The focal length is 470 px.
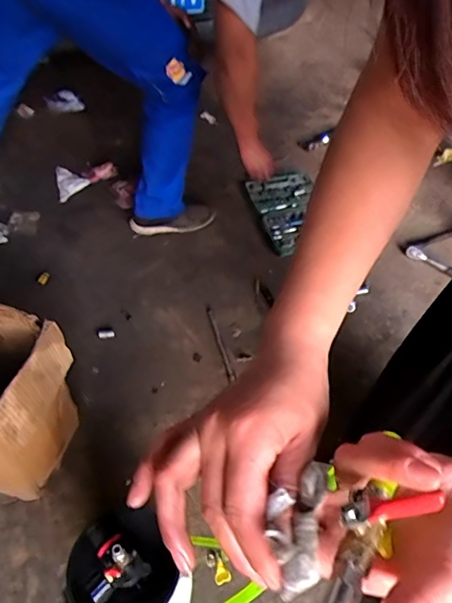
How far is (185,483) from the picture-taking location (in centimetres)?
26.9

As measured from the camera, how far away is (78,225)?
156.4 centimetres

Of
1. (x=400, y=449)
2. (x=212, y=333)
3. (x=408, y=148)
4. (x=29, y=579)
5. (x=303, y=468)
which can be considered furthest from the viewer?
(x=212, y=333)

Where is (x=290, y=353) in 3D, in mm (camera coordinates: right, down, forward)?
(41, 33, 301)

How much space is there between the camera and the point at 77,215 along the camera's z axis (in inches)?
63.60

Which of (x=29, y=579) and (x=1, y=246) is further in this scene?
(x=1, y=246)

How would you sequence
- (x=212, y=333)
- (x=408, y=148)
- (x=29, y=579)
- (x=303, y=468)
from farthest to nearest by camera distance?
(x=212, y=333) > (x=29, y=579) > (x=408, y=148) > (x=303, y=468)

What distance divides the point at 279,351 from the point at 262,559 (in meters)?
0.120

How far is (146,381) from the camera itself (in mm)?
1202

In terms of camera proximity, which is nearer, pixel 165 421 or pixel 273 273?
pixel 165 421

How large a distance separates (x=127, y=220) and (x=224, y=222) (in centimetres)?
32.2

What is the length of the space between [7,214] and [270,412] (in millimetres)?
1546

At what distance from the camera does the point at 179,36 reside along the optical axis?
4.176 ft

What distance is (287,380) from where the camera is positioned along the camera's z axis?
285 mm

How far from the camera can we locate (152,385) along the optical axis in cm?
119.7

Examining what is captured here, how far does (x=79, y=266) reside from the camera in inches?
57.64

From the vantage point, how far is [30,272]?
4.662 ft

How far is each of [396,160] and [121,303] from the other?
3.590 feet

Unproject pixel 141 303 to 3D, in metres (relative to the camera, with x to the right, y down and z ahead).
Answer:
(-0.245, 0.005, 1.355)

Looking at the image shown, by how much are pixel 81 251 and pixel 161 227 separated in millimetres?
265

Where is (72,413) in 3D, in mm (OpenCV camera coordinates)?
(-336, 246, 1030)

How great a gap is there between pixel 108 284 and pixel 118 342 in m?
0.237

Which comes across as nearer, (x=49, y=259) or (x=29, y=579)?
(x=29, y=579)
